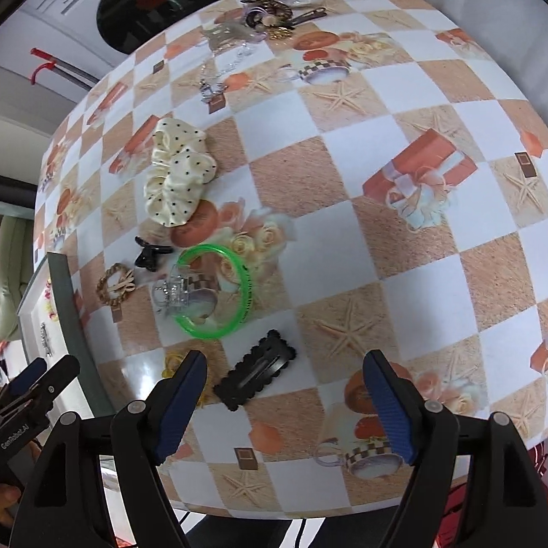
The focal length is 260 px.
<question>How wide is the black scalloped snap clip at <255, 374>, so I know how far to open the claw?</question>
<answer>1.1 inches</answer>
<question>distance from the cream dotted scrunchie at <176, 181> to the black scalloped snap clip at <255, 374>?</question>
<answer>6.5 inches</answer>
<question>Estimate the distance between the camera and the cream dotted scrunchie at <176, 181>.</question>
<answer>7.1 inches</answer>
